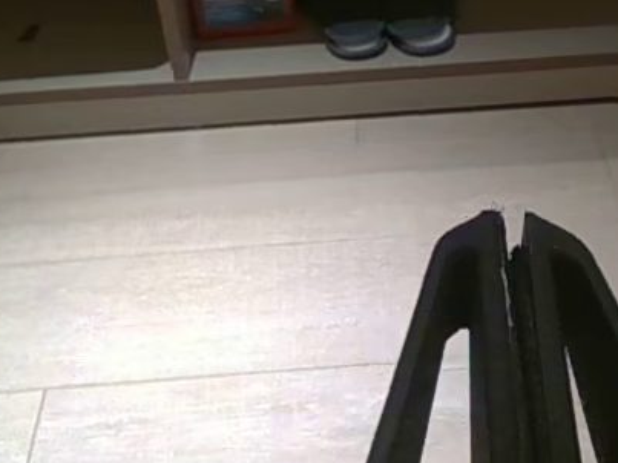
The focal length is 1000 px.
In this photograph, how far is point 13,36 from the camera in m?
1.443

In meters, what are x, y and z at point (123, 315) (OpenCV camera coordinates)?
(-0.195, 0.091, 1.102)

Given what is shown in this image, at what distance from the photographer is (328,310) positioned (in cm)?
108.0

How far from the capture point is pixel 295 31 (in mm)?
1388

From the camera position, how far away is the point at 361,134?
4.352ft

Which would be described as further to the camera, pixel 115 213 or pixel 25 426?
pixel 115 213

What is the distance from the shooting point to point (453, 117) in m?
1.341

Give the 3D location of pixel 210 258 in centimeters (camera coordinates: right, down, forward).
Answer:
(-10.7, 3.2, 116.0)

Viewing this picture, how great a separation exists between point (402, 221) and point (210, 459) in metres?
0.389

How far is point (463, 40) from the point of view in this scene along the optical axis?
4.442 feet

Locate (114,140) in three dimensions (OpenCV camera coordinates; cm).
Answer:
(-25.0, -11.8, 136.3)

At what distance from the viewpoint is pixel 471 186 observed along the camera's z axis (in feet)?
4.026

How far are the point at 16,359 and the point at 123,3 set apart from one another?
619 millimetres

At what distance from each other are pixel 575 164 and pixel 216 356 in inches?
20.55

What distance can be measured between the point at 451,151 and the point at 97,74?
0.472 meters

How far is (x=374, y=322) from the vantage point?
1057 mm

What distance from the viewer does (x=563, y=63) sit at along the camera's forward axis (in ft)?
4.286

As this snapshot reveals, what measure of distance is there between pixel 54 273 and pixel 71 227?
81 millimetres

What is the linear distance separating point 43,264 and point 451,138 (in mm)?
528
